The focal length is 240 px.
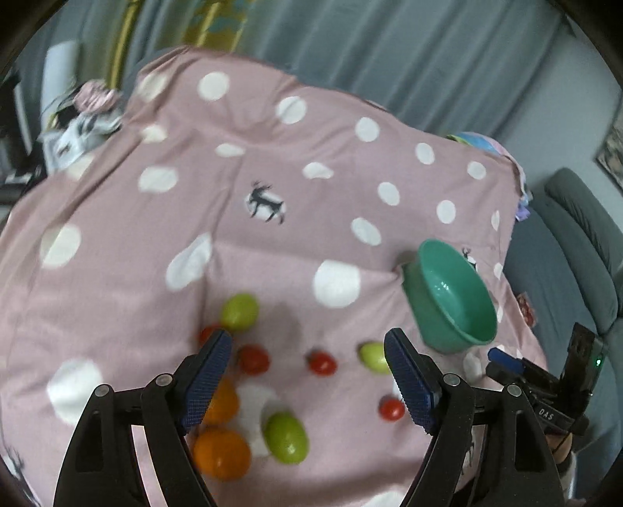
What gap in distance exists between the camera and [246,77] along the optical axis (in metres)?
0.397

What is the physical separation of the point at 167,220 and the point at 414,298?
1.185 feet

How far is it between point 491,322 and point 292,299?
356 millimetres

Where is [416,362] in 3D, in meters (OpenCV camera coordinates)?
(0.042, 0.037, 0.082)

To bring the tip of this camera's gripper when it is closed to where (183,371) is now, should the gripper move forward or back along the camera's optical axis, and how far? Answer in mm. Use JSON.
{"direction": "back", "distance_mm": 55}

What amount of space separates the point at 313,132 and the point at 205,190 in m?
0.311

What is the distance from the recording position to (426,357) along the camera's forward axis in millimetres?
85

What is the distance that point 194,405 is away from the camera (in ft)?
0.216

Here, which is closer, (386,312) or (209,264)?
(209,264)

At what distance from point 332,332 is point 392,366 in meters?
0.177

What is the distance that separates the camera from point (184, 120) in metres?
0.406

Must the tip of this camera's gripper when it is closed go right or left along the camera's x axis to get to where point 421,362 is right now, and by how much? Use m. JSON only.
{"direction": "right", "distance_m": 0.044}

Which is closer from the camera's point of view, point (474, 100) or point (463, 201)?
point (463, 201)

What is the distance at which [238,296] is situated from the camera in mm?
231

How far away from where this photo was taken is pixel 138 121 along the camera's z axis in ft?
1.139

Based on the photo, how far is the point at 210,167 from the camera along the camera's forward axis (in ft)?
1.249

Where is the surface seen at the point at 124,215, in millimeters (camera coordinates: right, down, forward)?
(-250, -69, 248)

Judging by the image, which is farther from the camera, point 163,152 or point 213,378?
point 163,152

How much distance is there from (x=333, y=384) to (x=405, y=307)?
0.156m

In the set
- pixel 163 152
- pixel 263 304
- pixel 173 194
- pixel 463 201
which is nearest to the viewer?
pixel 263 304

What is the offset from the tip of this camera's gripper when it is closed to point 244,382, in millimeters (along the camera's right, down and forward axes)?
(-61, 76, 74)

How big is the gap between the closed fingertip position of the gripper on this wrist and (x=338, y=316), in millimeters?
164

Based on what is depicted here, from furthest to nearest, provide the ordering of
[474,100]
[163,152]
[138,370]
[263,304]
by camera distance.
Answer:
[474,100]
[163,152]
[263,304]
[138,370]

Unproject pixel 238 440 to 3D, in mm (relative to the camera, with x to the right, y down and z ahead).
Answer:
(-53, 132, 141)

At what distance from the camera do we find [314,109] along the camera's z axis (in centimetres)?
47.7

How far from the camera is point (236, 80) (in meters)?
0.395

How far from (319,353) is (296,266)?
0.358 ft
